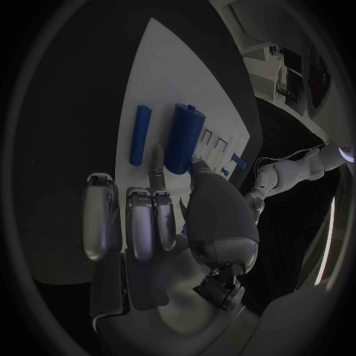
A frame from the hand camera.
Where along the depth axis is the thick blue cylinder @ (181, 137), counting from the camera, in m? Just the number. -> 0.103
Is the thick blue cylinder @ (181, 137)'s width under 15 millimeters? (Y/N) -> N
